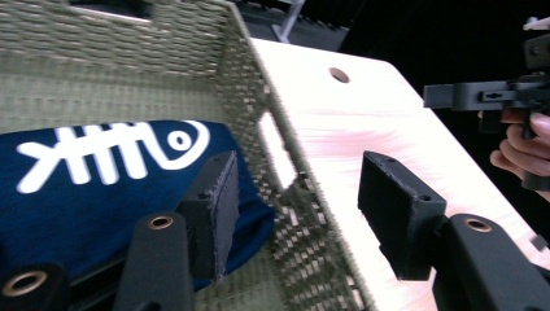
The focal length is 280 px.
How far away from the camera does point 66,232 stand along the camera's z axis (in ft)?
0.624

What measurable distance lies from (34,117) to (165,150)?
0.469 feet

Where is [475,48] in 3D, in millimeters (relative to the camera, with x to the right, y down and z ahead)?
(941, -505, 1312)

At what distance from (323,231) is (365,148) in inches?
11.91

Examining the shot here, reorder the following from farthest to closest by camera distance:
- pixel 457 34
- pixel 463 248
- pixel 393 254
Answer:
1. pixel 457 34
2. pixel 393 254
3. pixel 463 248

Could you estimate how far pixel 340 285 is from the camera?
0.195 meters

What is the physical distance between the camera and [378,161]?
0.310 ft

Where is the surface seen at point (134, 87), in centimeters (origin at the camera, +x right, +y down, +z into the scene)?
(-17.4, -8.4, 34.5)

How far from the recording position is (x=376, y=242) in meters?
0.362

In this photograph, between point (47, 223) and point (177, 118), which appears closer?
point (47, 223)

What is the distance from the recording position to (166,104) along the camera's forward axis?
35.0cm

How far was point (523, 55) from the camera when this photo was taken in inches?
45.89

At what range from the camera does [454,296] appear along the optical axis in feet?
0.207

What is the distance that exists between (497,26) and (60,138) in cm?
163.5

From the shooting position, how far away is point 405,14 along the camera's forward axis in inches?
58.96

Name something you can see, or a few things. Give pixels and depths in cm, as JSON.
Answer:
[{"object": "basket wall", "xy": [273, 110], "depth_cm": 25.8}, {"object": "cloth", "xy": [97, 188], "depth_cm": 21.1}]

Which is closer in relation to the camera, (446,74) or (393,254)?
(393,254)

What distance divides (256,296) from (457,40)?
5.261 feet
